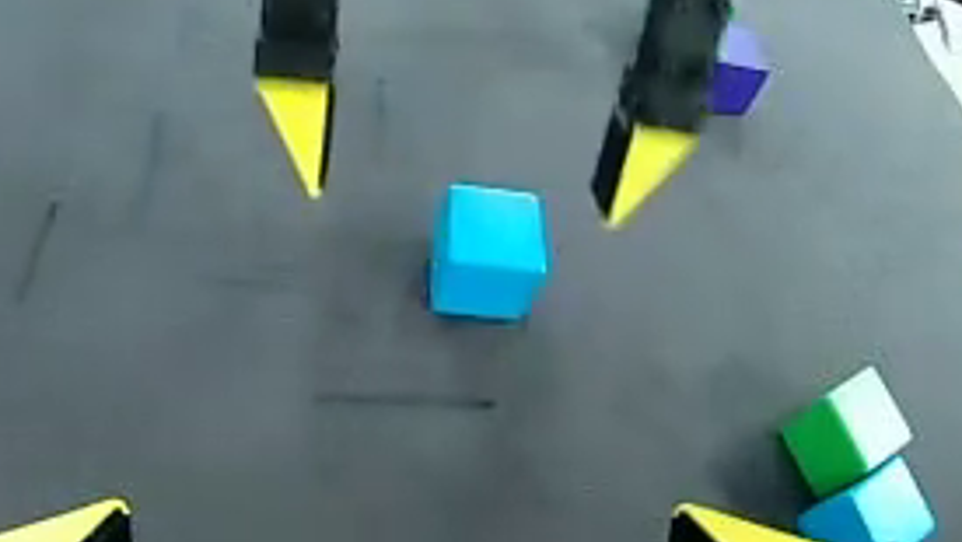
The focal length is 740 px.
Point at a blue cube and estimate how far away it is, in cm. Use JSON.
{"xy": [491, 239], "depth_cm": 22.2}
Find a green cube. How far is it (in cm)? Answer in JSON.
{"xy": [848, 431], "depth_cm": 20.1}
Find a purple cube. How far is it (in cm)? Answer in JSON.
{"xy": [739, 64], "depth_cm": 29.5}
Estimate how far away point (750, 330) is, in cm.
25.3
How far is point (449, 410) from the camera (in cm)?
22.0
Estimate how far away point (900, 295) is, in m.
0.275
